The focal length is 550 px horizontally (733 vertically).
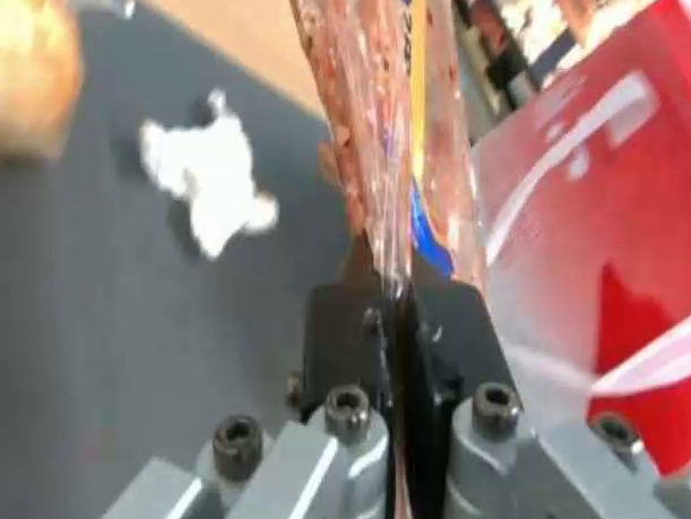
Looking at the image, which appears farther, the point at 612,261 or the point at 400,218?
the point at 612,261

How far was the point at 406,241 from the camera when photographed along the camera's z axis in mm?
131

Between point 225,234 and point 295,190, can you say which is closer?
point 225,234

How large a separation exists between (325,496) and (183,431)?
7.26 inches

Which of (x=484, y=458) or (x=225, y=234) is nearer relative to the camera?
(x=484, y=458)

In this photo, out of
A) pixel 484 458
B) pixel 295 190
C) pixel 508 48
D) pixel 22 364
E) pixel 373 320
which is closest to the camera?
pixel 484 458

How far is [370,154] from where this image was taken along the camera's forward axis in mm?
128

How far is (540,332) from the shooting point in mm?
339

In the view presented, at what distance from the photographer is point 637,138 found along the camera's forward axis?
1.018ft

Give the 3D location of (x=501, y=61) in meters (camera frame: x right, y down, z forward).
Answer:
(0.423, -0.402, 1.500)

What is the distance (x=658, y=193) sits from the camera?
0.295 m

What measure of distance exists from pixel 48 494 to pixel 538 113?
0.333 metres

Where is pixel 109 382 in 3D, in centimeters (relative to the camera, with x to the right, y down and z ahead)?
(-10.1, 4.0, 23.2)

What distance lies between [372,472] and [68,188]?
226mm

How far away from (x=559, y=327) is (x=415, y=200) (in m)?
0.223

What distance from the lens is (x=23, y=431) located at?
0.198m

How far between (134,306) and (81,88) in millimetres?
108

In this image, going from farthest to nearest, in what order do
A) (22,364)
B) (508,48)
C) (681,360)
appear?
1. (508,48)
2. (681,360)
3. (22,364)

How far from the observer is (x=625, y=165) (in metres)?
0.314

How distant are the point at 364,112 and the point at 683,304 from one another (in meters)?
0.227

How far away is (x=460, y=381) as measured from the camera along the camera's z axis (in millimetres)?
104

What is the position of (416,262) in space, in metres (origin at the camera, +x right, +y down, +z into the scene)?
(0.017, 0.001, 0.131)

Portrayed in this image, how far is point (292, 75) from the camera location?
0.538m
